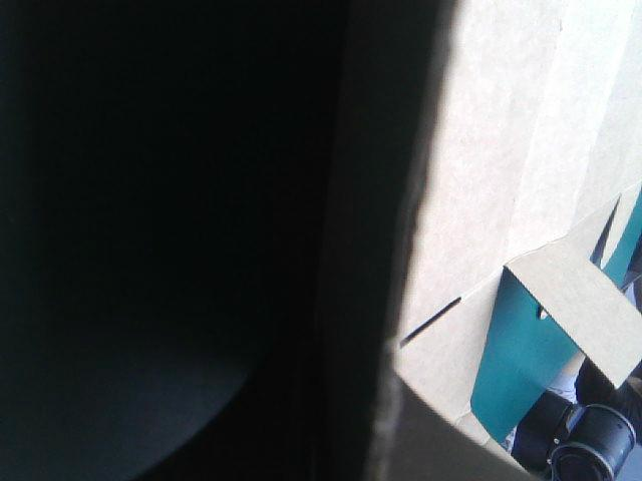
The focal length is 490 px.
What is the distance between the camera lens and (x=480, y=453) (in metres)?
0.06

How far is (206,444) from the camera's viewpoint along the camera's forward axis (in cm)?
6.7

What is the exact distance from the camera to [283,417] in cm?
7.4

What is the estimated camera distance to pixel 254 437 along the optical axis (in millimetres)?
68

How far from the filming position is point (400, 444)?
0.215ft

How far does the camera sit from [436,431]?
0.225ft

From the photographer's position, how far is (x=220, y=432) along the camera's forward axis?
0.230ft
